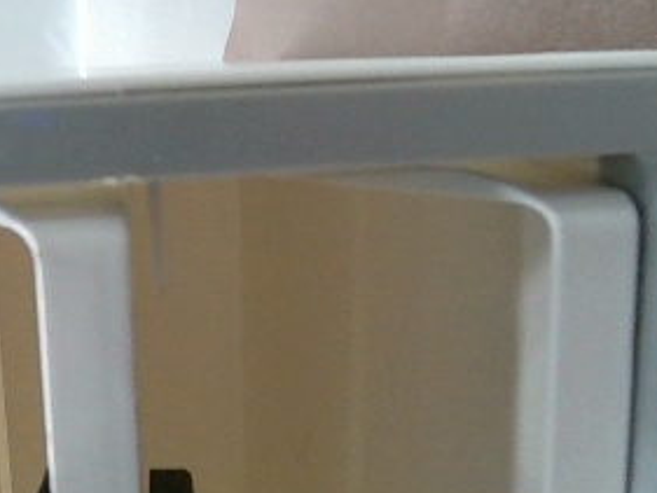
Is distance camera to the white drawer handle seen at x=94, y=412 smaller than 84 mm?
no
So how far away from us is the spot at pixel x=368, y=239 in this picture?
~245 mm
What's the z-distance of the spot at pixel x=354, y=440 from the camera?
~268 mm
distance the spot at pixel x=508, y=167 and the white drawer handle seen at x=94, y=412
~65 mm
